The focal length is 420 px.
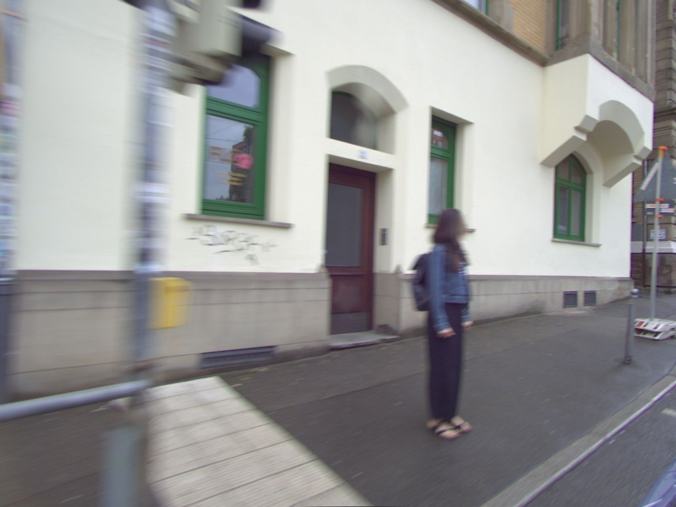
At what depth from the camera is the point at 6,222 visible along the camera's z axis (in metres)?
3.22

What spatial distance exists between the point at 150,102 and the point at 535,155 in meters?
7.86

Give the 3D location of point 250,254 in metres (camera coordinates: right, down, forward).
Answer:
(-0.93, 0.01, 4.55)

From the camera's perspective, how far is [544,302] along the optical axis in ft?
26.2

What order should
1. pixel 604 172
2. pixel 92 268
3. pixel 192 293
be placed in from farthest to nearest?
pixel 604 172 > pixel 192 293 > pixel 92 268

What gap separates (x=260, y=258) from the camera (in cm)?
463

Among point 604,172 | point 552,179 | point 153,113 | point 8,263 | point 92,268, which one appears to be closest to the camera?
point 153,113

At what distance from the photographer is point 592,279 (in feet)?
30.3

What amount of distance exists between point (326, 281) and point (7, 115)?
324cm

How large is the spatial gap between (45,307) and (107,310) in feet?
1.41

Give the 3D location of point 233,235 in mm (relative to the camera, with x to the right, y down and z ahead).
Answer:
(-1090, -184, 4439)

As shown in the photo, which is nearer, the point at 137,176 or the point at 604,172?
the point at 137,176

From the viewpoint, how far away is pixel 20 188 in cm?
345

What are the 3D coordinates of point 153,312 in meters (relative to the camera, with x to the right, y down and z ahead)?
(-1.67, 0.51, 3.89)

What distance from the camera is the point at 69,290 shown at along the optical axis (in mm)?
3552

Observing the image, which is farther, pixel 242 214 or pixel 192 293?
pixel 242 214

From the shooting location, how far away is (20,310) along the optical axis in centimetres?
336

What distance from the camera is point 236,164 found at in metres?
4.85

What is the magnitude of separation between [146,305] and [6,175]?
1426 mm

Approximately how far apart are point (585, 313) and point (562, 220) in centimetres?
262

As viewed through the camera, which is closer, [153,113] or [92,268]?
[153,113]

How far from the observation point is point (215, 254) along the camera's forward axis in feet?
14.2

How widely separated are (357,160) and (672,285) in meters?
12.3
